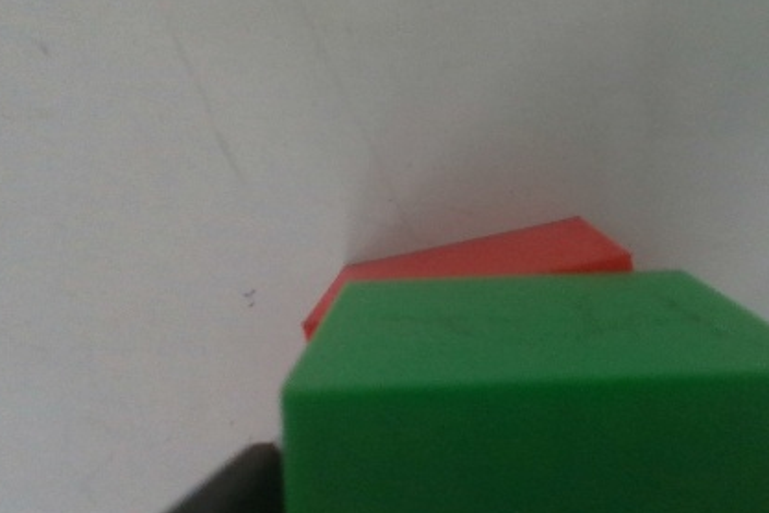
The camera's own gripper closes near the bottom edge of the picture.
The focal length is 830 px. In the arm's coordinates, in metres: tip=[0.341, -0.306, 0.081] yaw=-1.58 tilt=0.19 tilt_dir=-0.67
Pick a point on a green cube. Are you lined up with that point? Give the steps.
Green cube: at (557, 447)
Spot straight below the gripper: (530, 498)
Error right in the picture: about 0.001 m
Error up in the picture: about 0.018 m
Picture right, in the arm's axes = (cos(yaw), sin(yaw)) = (cos(-1.58), sin(-1.58)) = (-0.009, -1.000)
Picture up, in the arm's axes = (-sin(yaw), cos(yaw)) = (1.000, -0.009)
Move = error right * picture right + error up * picture up = 0.001 * (-0.009, -1.000) + 0.018 * (1.000, -0.009) = (0.018, -0.001) m
Target = tip + move = (0.341, -0.306) + (0.018, -0.001) = (0.359, -0.307) m
Length of the move = sqrt(0.018^2 + (-0.001)^2) = 0.018 m
Lined up (within 0.02 m)? 0.018 < 0.02, so yes
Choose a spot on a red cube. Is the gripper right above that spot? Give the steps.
Red cube: at (465, 257)
Spot straight below the gripper: (530, 498)
Error right in the picture: about -0.004 m
Error up in the picture: about 0.025 m
Picture right, in the arm's axes = (cos(yaw), sin(yaw)) = (cos(-1.58), sin(-1.58)) = (-0.009, -1.000)
Picture up, in the arm's axes = (-sin(yaw), cos(yaw)) = (1.000, -0.009)
Move = error right * picture right + error up * picture up = -0.004 * (-0.009, -1.000) + 0.025 * (1.000, -0.009) = (0.025, 0.004) m
Target = tip + move = (0.341, -0.306) + (0.025, 0.004) = (0.366, -0.302) m
Length of the move = sqrt(0.025^2 + 0.004^2) = 0.025 m
Lined up (within 0.02 m)? 0.025 >= 0.02, so no
